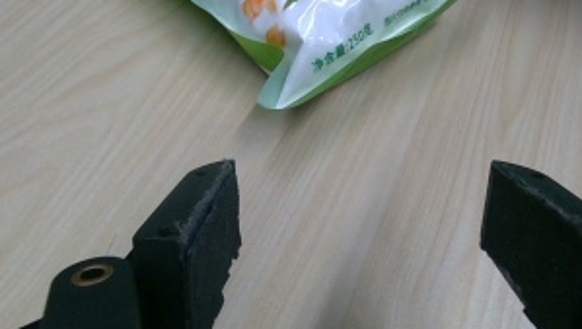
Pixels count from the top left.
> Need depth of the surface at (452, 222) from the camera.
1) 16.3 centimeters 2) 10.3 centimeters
1
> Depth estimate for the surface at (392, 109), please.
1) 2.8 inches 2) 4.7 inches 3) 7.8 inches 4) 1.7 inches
3
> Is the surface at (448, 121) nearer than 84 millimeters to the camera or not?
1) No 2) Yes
1
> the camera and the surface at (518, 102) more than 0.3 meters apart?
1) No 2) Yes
1
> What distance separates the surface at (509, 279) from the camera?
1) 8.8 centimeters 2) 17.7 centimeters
1
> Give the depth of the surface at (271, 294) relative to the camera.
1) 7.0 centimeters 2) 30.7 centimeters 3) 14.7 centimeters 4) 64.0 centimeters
3
